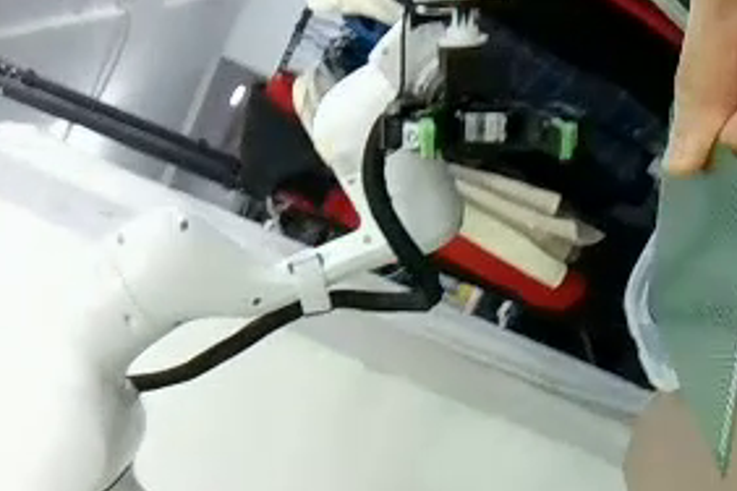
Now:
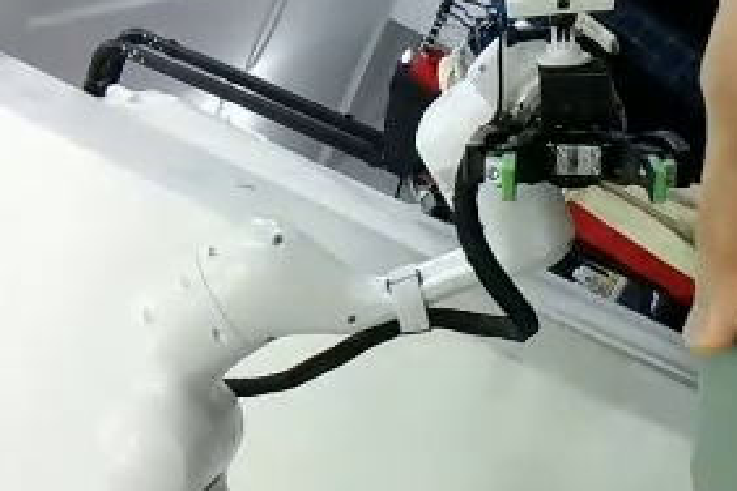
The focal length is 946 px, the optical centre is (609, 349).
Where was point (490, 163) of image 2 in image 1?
[407, 127]
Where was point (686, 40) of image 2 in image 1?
[534, 49]
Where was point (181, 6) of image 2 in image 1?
[27, 42]
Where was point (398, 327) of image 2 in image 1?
[300, 309]
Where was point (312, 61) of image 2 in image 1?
[150, 100]
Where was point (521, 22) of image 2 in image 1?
[421, 6]
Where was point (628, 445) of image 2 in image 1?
[496, 449]
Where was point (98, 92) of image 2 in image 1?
out of view
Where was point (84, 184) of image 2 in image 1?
out of view
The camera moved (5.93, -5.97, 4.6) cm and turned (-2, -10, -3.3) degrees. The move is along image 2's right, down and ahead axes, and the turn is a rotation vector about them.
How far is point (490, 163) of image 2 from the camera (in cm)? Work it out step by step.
Match in image 1: (407, 127)
Lens distortion: too large to triangulate
Depth by eye ≈ 59.2 cm
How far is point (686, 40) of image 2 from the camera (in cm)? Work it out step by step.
Match in image 1: (534, 49)
Lens distortion: too large to triangulate
Depth by eye ≈ 165.6 cm
